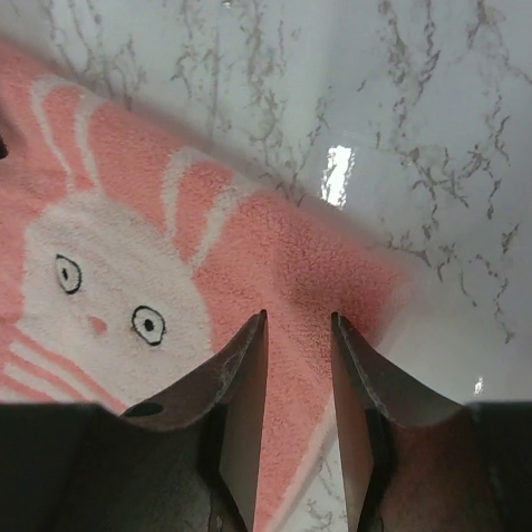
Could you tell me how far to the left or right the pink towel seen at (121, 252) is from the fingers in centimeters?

8.2 to the left

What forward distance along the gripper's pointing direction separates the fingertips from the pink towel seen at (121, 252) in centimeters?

5.4

